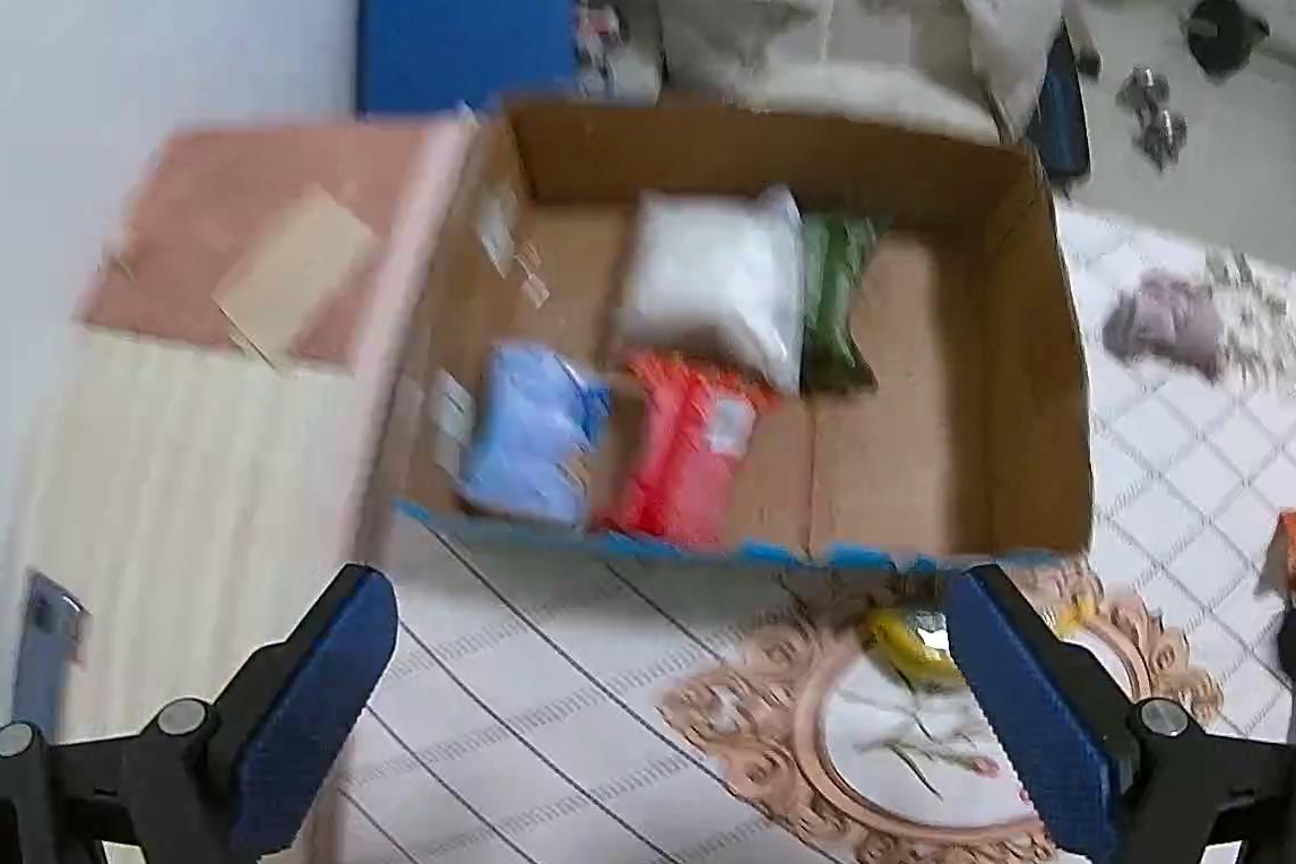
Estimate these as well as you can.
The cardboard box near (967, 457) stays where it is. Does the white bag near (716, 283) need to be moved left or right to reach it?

Right.

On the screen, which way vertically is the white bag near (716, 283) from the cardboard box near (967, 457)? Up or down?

Up.

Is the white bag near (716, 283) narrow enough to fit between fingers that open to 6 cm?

No.

